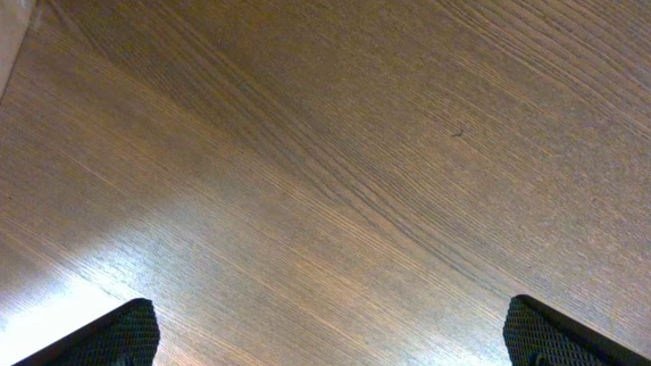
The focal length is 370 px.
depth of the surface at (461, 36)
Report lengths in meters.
The distance between the lens and the surface at (461, 36) is 0.283 meters.

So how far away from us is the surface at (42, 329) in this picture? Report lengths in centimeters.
The distance between the lens and the surface at (42, 329) is 38.4 centimeters.

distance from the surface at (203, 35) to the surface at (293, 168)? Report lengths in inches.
The distance of the surface at (203, 35) from the surface at (293, 168) is about 5.3 inches.

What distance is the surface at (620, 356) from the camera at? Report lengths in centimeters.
The camera is separated from the surface at (620, 356) by 6.1 centimeters.

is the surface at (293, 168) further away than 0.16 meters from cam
Yes.

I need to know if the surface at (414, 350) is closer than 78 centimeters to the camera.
Yes.

